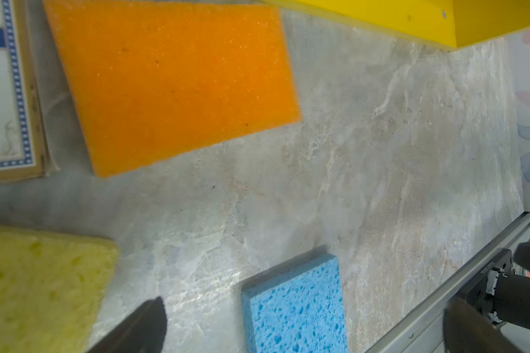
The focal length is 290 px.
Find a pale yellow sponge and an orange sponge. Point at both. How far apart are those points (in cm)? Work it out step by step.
Pale yellow sponge: pixel (1, 291), depth: about 10.1 cm
Orange sponge: pixel (179, 74), depth: about 14.1 cm
Gap across the image: about 9.3 cm
Depth gap = 14.1 - 10.1 = 4.0 cm
Distance = sqrt(gap across the image^2 + depth gap^2) = sqrt(9.3^2 + 4.0^2) = 10.1 cm
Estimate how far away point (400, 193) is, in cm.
29.7
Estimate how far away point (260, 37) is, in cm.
17.3
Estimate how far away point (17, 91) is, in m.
0.104
